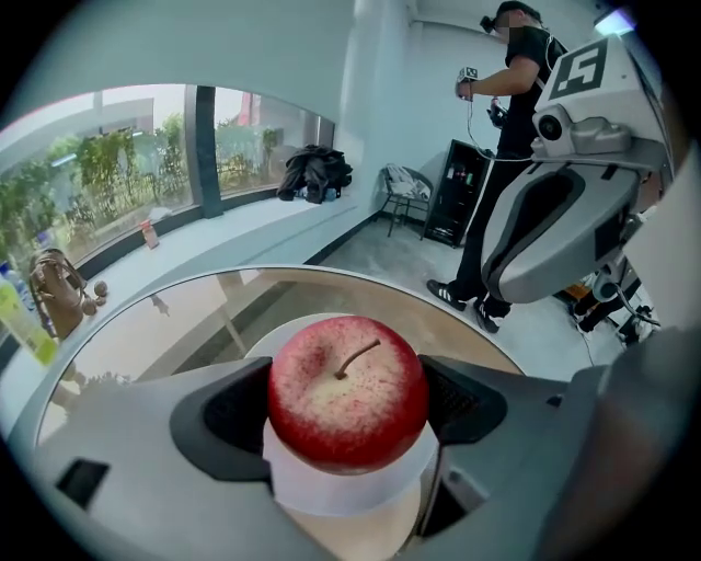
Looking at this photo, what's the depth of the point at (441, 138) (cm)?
Maybe 153.5 centimetres.
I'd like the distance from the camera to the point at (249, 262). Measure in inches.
Somewhere near 23.0 inches.
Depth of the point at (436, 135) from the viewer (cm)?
It's about 153.6 centimetres away.
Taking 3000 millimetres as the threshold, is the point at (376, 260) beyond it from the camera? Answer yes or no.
no
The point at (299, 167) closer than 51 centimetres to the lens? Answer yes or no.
no
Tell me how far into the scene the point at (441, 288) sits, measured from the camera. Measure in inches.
Somewhere near 41.0 inches.
